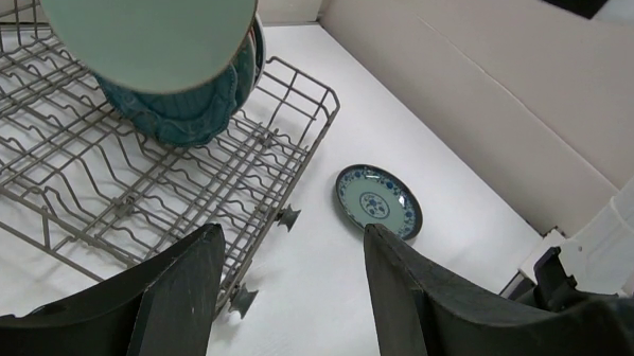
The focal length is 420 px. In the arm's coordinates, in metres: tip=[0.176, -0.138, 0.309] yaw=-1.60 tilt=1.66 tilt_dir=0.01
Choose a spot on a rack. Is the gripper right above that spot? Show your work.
Rack: at (89, 184)
Where the gripper would land: below the picture
Error right in the picture ≈ -0.147 m
Error up in the picture ≈ 0.243 m
Picture right, in the arm's axes = (cos(yaw), sin(yaw)) = (cos(-1.60), sin(-1.60)) = (-0.029, -1.000)
Picture up, in the arm's axes = (-sin(yaw), cos(yaw)) = (1.000, -0.029)
Move = error right × picture right + error up × picture up = -0.147 × (-0.029, -1.000) + 0.243 × (1.000, -0.029) = (0.247, 0.140) m
Target = tip + move = (0.176, -0.138) + (0.247, 0.140) = (0.423, 0.002) m
Distance to move = √(0.247² + 0.140²) = 0.284 m
Lined up (within 0.02 m)? 0.284 ≥ 0.02, so no
